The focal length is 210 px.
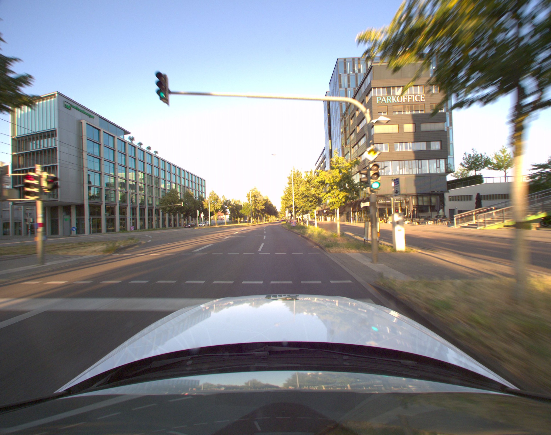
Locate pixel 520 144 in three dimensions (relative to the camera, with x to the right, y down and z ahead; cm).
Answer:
(346, -102, 295)

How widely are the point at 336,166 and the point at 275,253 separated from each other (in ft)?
22.1

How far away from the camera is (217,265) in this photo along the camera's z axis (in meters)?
6.70

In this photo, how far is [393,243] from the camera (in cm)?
920

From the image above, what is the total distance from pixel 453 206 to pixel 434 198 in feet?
12.2

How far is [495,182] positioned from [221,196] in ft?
219

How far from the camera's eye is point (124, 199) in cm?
5655

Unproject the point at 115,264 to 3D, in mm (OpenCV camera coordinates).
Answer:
(-5848, 1692, 7341)

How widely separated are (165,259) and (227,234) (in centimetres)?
1281

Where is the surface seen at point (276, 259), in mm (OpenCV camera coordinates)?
(-97, 1561, 7642)

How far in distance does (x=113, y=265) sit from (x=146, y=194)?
6837 cm

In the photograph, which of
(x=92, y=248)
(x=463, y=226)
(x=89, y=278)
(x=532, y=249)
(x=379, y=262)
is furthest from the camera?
(x=463, y=226)

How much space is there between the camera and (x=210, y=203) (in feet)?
190

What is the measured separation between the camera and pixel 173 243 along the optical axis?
13.3 meters

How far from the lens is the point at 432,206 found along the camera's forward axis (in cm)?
3589

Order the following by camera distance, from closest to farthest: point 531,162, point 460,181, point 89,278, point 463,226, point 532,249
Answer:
1. point 89,278
2. point 532,249
3. point 463,226
4. point 531,162
5. point 460,181

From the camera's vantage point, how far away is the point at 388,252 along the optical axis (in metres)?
8.60

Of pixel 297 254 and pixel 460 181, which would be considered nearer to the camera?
pixel 297 254

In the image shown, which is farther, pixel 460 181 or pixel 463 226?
pixel 460 181

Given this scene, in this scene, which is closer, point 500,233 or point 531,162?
point 500,233

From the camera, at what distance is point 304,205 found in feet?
70.1

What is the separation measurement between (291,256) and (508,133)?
21.3ft

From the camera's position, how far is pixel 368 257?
7.57m
